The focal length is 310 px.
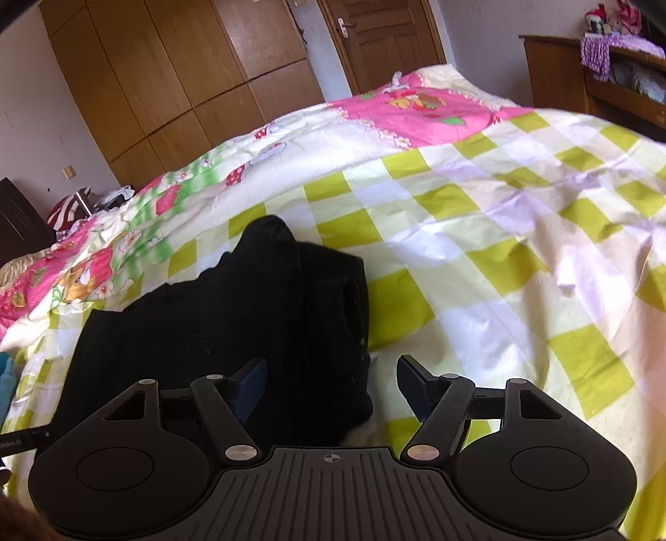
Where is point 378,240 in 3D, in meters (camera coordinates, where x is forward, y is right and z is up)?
(0.281, 0.041, 0.043)

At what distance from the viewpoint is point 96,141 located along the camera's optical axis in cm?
164.6

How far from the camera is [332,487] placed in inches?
1.86

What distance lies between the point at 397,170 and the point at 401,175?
0.015 meters

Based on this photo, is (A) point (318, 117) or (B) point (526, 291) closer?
(B) point (526, 291)

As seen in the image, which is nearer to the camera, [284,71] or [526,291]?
[526,291]

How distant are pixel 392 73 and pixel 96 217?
7.877 feet

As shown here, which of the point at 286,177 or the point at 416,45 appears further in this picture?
the point at 416,45

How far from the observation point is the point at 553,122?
1.094 ft

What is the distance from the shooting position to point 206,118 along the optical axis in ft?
5.746

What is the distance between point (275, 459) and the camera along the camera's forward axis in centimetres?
5.5

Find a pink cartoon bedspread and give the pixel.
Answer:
(421, 108)

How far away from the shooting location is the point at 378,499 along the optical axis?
44mm

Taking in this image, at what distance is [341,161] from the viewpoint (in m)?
0.404

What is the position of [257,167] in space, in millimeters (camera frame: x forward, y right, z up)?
(449, -120, 187)

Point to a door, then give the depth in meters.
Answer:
(378, 37), 1.910 meters

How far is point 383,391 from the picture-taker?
0.178 meters

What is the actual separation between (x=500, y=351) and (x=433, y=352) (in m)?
0.041

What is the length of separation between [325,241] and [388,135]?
0.217m
